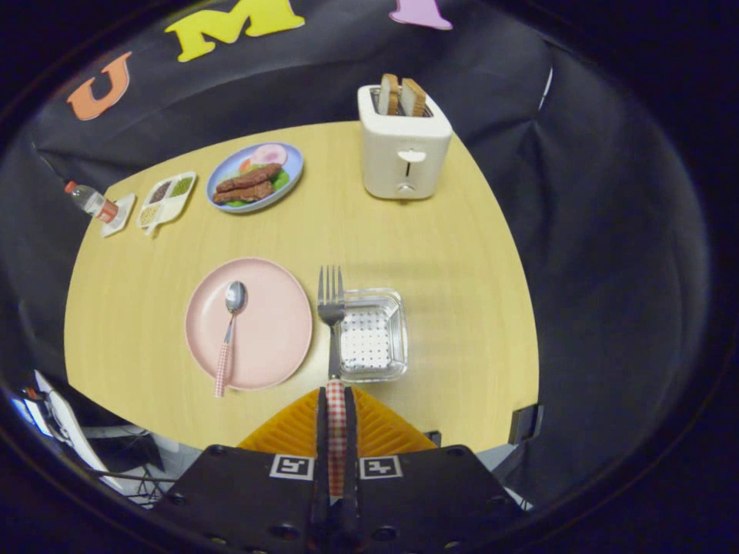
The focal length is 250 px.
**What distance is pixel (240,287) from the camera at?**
approx. 32.0 centimetres

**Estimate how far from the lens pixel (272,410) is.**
approx. 26.0 centimetres

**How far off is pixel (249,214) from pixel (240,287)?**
approx. 15.9 centimetres

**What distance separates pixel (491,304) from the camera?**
approx. 33.6 centimetres

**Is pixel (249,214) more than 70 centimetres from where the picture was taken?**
no

